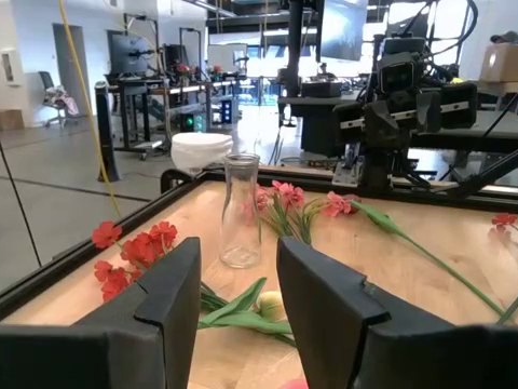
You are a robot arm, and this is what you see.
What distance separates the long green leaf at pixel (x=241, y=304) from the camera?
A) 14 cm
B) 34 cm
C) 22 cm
B
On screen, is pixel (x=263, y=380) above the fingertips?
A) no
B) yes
A
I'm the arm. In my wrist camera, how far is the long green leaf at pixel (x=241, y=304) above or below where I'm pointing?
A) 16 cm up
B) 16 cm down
B
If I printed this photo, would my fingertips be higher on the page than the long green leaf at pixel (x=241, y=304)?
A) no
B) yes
B
